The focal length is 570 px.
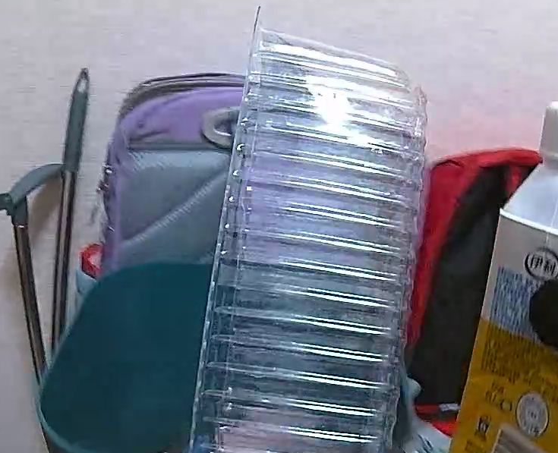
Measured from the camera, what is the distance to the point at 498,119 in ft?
2.266

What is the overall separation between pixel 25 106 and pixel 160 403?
1.235ft

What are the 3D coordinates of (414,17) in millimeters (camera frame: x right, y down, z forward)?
(157, -251, 628)

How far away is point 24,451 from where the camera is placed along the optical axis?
814 mm

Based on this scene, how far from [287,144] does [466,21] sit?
24.07 inches

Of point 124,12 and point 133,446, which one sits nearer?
point 133,446

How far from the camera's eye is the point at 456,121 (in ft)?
2.254

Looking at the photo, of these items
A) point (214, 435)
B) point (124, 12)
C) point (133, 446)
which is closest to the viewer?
point (214, 435)

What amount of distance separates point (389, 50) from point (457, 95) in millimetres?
105

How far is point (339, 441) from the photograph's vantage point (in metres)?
0.113

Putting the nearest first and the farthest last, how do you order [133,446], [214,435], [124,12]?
[214,435] → [133,446] → [124,12]

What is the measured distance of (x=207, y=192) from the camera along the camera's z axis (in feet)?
1.624

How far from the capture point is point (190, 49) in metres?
0.617

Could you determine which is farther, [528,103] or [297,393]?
[528,103]

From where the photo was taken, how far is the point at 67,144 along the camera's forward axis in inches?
24.11

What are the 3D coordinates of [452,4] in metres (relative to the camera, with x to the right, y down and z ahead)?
(0.205, -0.271, 0.626)

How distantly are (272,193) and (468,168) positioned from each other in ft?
1.884

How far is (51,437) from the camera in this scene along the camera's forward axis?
26.6 centimetres

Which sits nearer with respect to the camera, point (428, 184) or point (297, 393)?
point (297, 393)

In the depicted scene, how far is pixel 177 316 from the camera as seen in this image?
18.50 inches

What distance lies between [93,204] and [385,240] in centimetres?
58.3

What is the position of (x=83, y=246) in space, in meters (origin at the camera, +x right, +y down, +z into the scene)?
(-0.232, 0.020, 0.649)

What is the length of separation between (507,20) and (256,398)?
669 millimetres
